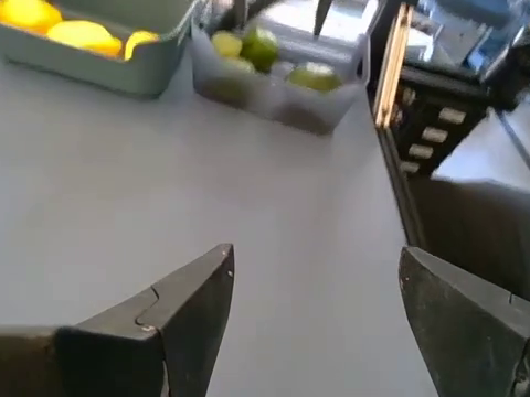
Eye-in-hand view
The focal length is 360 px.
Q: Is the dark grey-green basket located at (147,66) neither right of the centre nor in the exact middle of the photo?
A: yes
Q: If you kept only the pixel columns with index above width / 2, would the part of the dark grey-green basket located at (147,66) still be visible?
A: no
